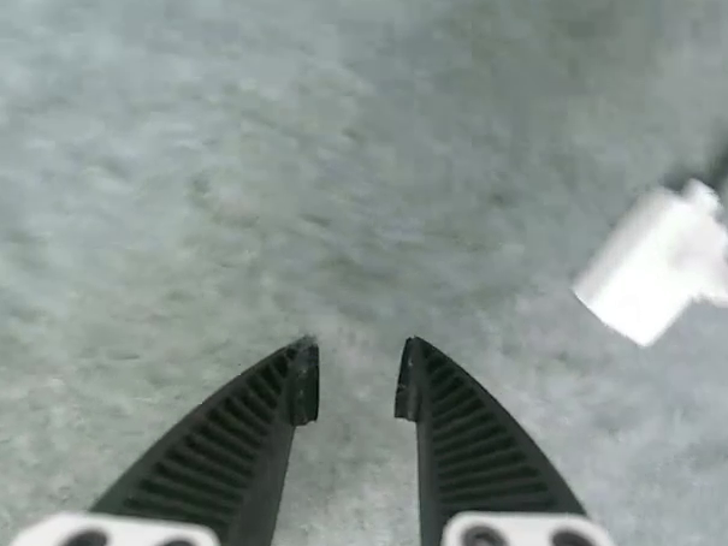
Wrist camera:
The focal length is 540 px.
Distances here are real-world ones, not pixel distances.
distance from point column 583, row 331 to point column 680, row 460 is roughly 8.7 centimeters
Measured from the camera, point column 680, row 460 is 26.0 centimeters away.
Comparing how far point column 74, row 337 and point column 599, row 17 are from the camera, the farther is point column 74, row 337.
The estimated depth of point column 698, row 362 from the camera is 24.2 centimeters.
